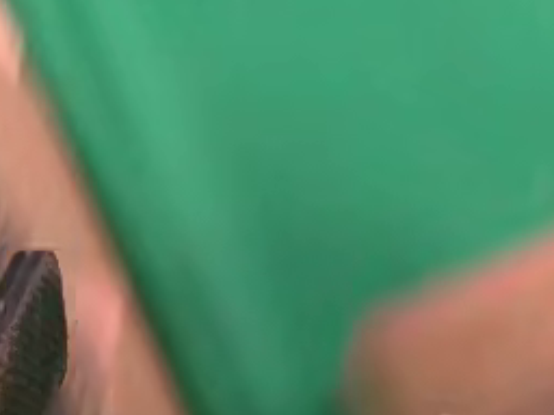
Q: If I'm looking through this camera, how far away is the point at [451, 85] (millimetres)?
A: 419
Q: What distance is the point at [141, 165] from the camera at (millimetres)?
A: 413
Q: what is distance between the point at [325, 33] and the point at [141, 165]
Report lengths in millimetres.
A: 101
